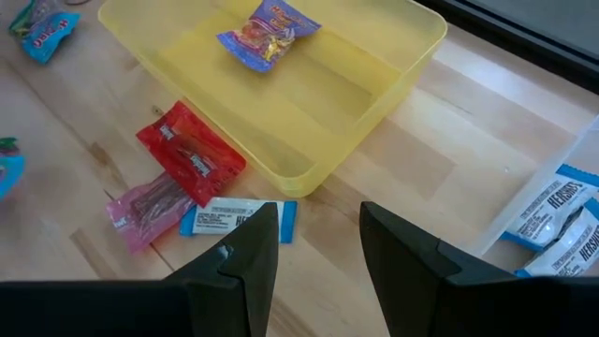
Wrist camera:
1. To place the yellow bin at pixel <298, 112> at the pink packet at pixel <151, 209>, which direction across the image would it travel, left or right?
left
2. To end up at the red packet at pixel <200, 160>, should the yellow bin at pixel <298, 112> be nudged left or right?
left
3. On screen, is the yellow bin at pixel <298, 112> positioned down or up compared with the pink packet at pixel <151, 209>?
up
